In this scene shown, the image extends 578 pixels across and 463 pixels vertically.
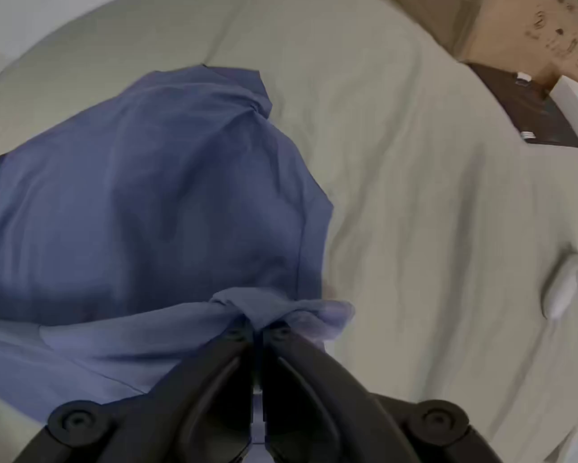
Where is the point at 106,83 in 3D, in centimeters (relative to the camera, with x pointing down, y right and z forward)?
(-21.8, -26.4, 26.5)

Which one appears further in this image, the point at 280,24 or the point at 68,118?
the point at 280,24

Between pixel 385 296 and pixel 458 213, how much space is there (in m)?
0.108

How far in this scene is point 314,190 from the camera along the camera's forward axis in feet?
0.658

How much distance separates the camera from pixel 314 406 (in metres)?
0.059

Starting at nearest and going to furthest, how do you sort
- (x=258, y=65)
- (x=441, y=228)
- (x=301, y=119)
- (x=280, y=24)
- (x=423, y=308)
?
(x=423, y=308), (x=441, y=228), (x=301, y=119), (x=258, y=65), (x=280, y=24)

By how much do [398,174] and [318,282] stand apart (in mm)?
121

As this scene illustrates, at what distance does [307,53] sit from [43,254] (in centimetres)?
38.9

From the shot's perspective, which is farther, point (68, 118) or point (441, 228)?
point (68, 118)

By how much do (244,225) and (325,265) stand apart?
68 mm

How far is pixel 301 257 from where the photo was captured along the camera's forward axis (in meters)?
0.183

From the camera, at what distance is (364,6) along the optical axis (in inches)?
13.06

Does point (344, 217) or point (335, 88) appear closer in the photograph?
point (344, 217)

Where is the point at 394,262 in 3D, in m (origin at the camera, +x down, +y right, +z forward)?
(0.025, 0.083, 0.191)

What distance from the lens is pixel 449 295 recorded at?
183 mm

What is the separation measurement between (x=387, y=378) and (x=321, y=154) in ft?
0.629

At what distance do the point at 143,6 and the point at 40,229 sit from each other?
557 millimetres

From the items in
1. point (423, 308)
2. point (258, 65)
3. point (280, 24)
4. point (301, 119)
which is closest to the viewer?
point (423, 308)

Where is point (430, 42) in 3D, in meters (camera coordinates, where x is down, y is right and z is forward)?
(-0.297, 0.243, 0.299)

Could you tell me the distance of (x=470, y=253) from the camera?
194 millimetres

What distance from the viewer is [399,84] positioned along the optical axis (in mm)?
255

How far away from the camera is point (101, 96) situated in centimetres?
25.5

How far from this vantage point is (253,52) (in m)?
0.270
